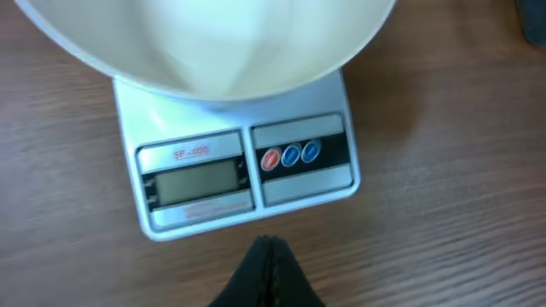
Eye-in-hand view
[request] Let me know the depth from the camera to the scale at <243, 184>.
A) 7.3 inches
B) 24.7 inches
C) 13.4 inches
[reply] A
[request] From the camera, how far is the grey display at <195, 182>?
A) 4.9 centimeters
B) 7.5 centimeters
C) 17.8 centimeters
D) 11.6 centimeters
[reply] C
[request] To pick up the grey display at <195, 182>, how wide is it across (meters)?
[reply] 0.020 meters
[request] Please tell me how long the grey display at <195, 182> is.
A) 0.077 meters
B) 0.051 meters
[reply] B
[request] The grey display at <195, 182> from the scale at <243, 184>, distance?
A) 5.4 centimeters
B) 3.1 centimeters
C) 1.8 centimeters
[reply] B
